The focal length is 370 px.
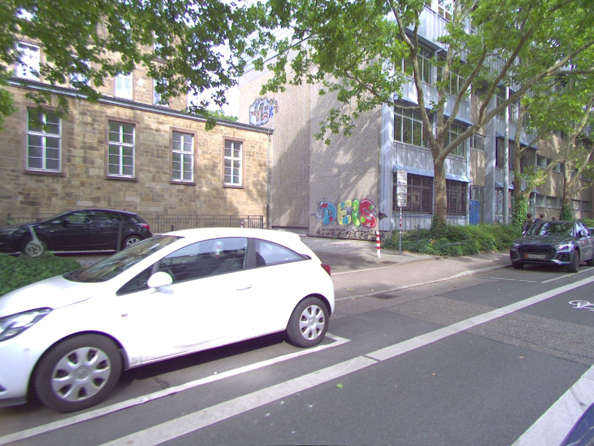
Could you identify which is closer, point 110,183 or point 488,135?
point 110,183

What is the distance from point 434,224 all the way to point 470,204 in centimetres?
1048

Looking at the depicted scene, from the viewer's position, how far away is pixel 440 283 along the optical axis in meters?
9.35

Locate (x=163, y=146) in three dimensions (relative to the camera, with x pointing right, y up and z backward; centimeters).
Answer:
(-814, 445, -2272)

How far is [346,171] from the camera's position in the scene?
2160 cm

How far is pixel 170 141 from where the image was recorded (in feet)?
75.3

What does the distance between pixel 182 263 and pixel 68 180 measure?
59.6ft

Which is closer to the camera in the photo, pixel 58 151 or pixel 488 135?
pixel 58 151

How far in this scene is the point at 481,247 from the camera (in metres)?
16.0

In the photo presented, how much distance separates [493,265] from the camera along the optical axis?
12.2 m

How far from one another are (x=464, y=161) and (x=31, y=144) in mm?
25269

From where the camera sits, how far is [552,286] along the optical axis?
8548 mm

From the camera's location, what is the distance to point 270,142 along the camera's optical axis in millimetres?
27634

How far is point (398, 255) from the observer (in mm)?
13500

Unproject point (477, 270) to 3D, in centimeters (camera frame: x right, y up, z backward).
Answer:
(565, -142, -1135)

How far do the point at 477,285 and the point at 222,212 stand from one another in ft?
62.6

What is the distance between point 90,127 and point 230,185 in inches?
344

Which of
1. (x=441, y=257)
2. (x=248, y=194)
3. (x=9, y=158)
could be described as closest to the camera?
(x=441, y=257)

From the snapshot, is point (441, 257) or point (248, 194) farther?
point (248, 194)

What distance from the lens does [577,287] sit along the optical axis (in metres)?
8.38

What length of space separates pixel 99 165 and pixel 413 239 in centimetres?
1705

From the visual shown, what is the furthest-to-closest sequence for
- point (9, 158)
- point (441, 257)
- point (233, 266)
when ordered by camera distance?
point (9, 158) → point (441, 257) → point (233, 266)

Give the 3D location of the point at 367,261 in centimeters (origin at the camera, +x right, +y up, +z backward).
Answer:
(237, -125, -1229)
